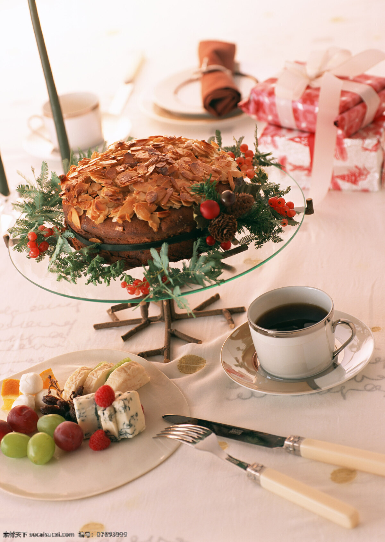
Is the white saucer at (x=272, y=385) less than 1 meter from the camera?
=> Yep
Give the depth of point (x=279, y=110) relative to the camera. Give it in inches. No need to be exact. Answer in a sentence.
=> Point (x=279, y=110) has a depth from the camera of 46 inches.
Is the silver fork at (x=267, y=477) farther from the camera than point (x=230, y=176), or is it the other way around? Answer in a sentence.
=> In terms of distance to the camera, between the silver fork at (x=267, y=477) and point (x=230, y=176) the larger belongs to point (x=230, y=176).
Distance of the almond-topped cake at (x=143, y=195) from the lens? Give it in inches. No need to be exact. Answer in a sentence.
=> The almond-topped cake at (x=143, y=195) appears at a camera distance of 33 inches.
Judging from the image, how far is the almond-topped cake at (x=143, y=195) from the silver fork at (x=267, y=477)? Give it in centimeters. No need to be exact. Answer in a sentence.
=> The distance of the almond-topped cake at (x=143, y=195) from the silver fork at (x=267, y=477) is about 31 centimeters.
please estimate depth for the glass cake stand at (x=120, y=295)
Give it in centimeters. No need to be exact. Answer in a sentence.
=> From the lens, the glass cake stand at (x=120, y=295) is about 80 centimeters away.
